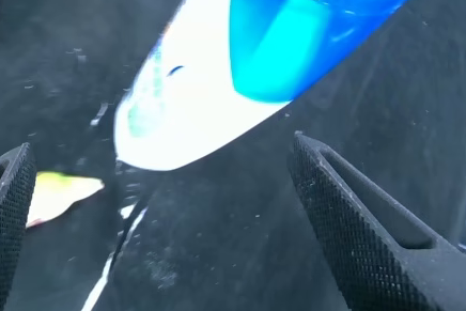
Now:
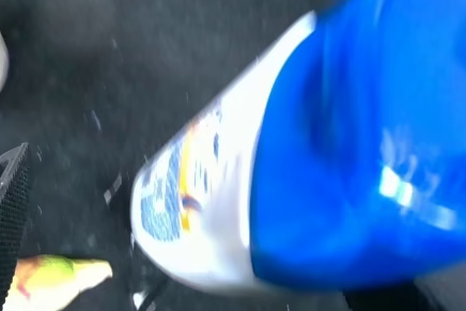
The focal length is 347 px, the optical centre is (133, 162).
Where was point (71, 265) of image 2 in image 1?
[64, 177]
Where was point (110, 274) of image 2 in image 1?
[100, 188]
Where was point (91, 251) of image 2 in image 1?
[82, 171]
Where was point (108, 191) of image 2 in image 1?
[94, 120]
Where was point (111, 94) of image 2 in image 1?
[92, 31]
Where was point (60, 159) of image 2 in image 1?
[48, 89]
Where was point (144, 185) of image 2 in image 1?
[128, 98]
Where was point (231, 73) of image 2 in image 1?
hidden
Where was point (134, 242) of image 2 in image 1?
[119, 164]
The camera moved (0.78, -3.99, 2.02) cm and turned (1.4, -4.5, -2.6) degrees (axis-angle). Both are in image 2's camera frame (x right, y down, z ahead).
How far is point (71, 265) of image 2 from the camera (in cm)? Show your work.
Match in image 1: (64, 177)
Lens distortion: small
Without the rotation = (64, 177) rotated by (-1.4, 4.5, 2.6) degrees = (91, 183)
Parallax in y = 183 − 265 = -82 px
Pixels from centre = 183 − 162 = 21 px
Depth = (focal length × move down − pixels from centre × move ahead) ÷ parallax = (347 × (-3.99) − 21 × 2.02) ÷ (-82) = (-1384.53 − 42.42) ÷ (-82) = -1426.95 ÷ (-82) = 17.4 cm
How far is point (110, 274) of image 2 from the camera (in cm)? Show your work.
Match in image 1: (100, 188)
Lens distortion: small
Without the rotation = (100, 188) rotated by (-1.4, 4.5, 2.6) degrees = (126, 196)
Parallax in y = 196 − 274 = -78 px
Pixels from centre = 196 − 162 = 34 px
Depth = (focal length × move down − pixels from centre × move ahead) ÷ parallax = (347 × (-3.99) − 34 × 2.02) ÷ (-78) = (-1384.53 − 68.68) ÷ (-78) = -1453.21 ÷ (-78) = 18.6 cm
